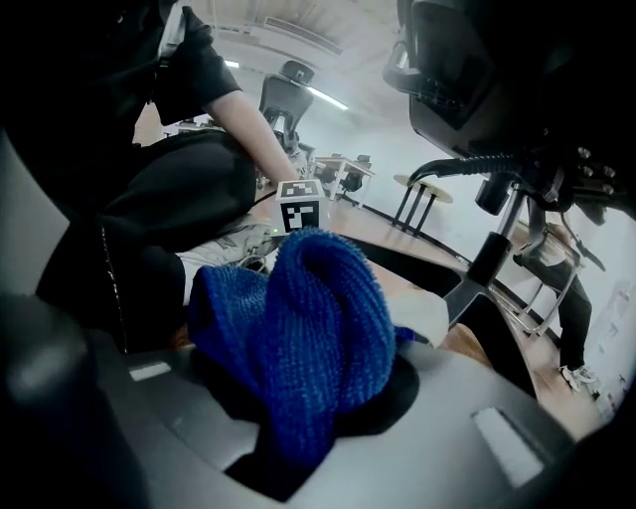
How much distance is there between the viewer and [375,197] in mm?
2846

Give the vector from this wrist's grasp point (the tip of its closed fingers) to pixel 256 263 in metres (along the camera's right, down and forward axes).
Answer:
(-0.121, -0.023, 0.203)

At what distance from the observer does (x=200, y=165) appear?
0.549ft

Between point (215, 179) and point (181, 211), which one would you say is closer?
point (181, 211)

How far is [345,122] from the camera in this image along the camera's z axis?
3284 millimetres

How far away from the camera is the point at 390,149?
255.7 cm

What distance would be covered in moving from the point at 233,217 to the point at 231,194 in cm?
4.1

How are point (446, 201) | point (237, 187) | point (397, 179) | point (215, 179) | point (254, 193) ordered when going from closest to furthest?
1. point (215, 179)
2. point (237, 187)
3. point (254, 193)
4. point (446, 201)
5. point (397, 179)

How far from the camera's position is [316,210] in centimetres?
19.7

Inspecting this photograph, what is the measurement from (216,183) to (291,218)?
0.136 meters

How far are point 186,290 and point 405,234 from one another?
2499 mm

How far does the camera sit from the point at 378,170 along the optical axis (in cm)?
278.9

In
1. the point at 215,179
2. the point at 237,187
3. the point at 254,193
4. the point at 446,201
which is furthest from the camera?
the point at 446,201

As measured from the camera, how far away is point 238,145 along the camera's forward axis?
22.7 centimetres

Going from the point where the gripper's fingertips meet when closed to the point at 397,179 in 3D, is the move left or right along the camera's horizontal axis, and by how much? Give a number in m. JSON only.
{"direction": "right", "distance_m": 1.394}

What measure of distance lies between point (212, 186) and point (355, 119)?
14.895 feet

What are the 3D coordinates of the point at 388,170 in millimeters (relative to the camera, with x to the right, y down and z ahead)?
(1429, -1591, 2622)

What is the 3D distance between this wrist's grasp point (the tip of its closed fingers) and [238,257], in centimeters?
18.1

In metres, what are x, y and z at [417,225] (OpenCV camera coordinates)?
(1.670, -0.412, 2.179)

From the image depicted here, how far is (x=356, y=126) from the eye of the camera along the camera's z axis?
10.202 ft

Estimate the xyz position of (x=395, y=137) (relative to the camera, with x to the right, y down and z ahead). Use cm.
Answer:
(161.2, -231.0, 244.0)

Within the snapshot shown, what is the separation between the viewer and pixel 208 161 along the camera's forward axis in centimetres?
17.7

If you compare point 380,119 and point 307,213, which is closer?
point 307,213

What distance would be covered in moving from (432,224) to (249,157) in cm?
270.8

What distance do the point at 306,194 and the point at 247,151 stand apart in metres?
0.173

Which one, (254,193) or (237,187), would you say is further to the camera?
(254,193)
